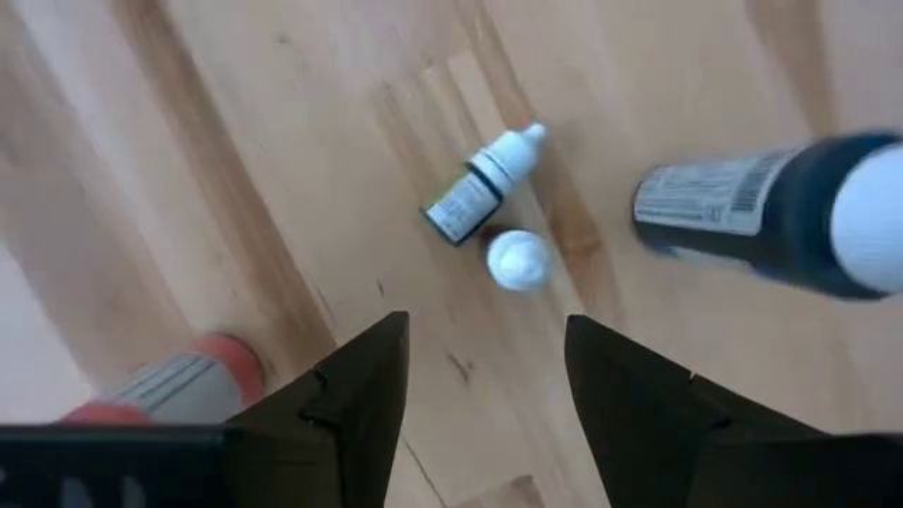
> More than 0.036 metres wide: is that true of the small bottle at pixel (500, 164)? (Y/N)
N
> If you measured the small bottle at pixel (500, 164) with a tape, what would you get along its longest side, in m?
Somewhere around 0.050 metres.
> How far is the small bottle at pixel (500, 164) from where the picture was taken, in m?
Roughly 0.150 metres.
